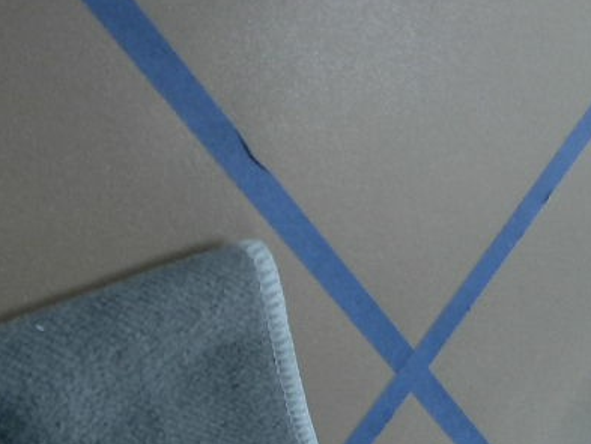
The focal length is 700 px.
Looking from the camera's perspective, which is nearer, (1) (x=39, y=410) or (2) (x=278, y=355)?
(1) (x=39, y=410)

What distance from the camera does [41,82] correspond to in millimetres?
161

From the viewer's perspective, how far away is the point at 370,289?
22.6cm

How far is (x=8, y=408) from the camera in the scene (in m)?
0.159

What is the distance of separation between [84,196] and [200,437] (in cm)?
7.2

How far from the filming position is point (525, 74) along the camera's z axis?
0.824ft

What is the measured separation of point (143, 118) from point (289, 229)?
0.055 m

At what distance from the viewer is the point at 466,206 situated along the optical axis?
0.245 m

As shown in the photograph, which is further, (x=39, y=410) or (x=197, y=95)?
(x=197, y=95)

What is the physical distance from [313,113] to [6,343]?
0.342ft

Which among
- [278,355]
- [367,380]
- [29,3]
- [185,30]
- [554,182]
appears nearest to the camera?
[29,3]

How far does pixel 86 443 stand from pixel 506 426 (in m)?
0.170

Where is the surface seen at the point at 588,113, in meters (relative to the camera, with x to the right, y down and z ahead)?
(0.112, -0.042, 0.273)

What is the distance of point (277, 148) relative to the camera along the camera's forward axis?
0.654 feet

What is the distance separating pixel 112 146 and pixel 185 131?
0.067 feet

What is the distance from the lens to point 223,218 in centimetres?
19.3

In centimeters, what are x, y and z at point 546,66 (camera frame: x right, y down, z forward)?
(9.0, -5.6, 25.6)

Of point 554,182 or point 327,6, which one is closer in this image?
point 327,6

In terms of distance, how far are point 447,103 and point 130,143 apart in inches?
4.33

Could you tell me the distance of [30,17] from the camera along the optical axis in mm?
158

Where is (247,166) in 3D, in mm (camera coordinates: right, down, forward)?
(-14, -16, 195)

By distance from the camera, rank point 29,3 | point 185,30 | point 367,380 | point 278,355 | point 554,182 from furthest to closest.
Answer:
point 554,182
point 367,380
point 278,355
point 185,30
point 29,3

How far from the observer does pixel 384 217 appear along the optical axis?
225 millimetres
